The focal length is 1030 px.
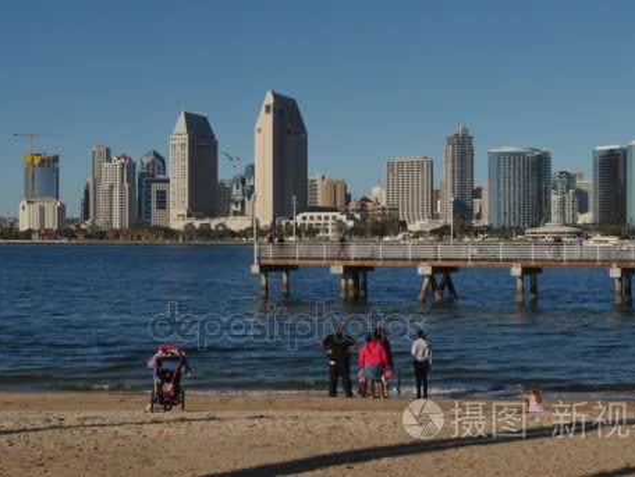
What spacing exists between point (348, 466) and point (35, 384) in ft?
55.0

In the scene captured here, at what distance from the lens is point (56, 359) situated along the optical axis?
34472 millimetres

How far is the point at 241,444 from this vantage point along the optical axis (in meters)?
15.6

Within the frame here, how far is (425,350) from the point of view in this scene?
21859 mm

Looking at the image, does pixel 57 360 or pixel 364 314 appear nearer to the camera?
pixel 57 360

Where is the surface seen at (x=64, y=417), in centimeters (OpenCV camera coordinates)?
(-455, 322, 1840)

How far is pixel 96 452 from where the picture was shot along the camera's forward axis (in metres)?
15.0

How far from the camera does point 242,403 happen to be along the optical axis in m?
22.9

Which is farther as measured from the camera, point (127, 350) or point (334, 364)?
point (127, 350)

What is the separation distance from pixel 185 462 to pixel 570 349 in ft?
79.3

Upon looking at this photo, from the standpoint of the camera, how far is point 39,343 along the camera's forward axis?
39.7 m

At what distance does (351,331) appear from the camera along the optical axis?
134ft

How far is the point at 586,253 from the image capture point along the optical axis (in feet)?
165

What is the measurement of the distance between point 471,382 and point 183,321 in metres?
24.6

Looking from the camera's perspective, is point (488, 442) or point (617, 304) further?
point (617, 304)

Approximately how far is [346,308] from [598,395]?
91.9 ft

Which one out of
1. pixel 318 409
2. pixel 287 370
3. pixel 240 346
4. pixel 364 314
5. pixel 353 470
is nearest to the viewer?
pixel 353 470

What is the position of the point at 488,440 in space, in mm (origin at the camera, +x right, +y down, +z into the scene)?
(2648, 3126, 16078)

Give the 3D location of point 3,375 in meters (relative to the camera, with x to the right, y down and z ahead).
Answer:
(-9.31, 4.07, 30.27)

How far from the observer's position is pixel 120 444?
1558cm

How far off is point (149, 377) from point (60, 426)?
12.4 m

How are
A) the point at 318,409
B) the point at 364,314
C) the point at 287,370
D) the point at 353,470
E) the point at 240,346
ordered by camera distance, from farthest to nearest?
the point at 364,314
the point at 240,346
the point at 287,370
the point at 318,409
the point at 353,470

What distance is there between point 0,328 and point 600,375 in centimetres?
2858
